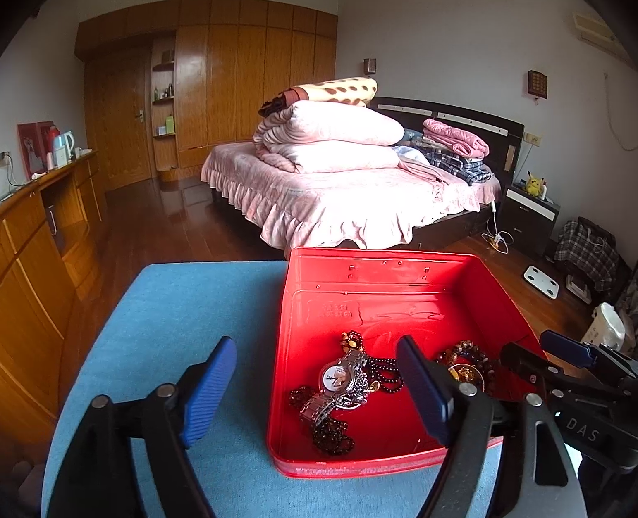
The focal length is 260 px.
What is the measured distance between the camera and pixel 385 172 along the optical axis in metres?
1.18

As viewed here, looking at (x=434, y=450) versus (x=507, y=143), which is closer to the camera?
(x=434, y=450)

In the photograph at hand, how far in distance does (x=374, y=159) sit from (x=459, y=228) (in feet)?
2.56

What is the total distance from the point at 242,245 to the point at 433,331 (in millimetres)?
1346

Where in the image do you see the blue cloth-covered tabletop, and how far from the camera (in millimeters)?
(184, 320), 264 millimeters

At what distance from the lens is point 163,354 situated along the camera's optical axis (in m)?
0.22

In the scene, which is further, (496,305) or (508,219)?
(508,219)

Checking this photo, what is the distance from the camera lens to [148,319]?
0.839 ft

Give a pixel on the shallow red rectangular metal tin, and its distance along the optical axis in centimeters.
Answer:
(357, 274), 30.8 centimeters

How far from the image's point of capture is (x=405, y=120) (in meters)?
2.43

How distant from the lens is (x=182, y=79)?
2070 millimetres

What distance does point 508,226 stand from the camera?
157.7 cm

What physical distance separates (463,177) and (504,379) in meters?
1.52

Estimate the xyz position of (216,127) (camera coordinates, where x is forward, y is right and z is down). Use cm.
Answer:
(263.0, -125.1, -163.6)

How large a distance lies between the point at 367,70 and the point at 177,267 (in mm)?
3386

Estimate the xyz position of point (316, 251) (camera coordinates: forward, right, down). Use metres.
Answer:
(0.287, -0.003, -0.009)

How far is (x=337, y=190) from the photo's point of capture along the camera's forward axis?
87.2 centimetres

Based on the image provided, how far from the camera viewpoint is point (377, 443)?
16.2cm

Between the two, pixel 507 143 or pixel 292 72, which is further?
pixel 292 72
